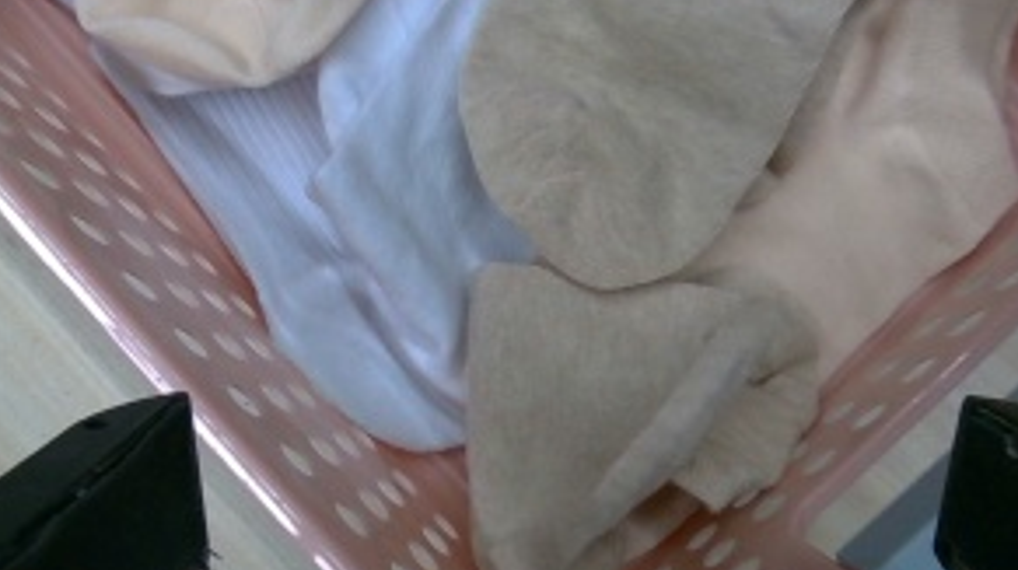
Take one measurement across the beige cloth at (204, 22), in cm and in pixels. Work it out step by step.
Physical size ≈ 6.3 cm
Opposite edges: (82, 22), (344, 22)
Apparent size = 344 - 82 = 262 px
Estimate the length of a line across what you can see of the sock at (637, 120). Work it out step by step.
Physical size ≈ 7.5 cm
Opposite edges: (467, 120), (788, 120)
Apparent size = 788 - 467 = 321 px
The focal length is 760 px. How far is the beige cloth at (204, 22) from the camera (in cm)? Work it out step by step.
Distance = focal length * physical size / apparent size = 760 * 6.3 / 262 = 18.3 cm
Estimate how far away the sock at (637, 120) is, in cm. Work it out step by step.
Distance = focal length * physical size / apparent size = 760 * 7.5 / 321 = 17.8 cm
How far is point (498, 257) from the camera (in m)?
0.201
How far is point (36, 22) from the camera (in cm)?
21.5
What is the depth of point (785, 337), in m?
0.198
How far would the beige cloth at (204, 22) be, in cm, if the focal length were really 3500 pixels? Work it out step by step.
Distance = focal length * physical size / apparent size = 3500 * 6.3 / 262 = 84.2 cm
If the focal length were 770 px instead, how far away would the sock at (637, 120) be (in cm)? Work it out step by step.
Distance = focal length * physical size / apparent size = 770 * 7.5 / 321 = 18.0 cm
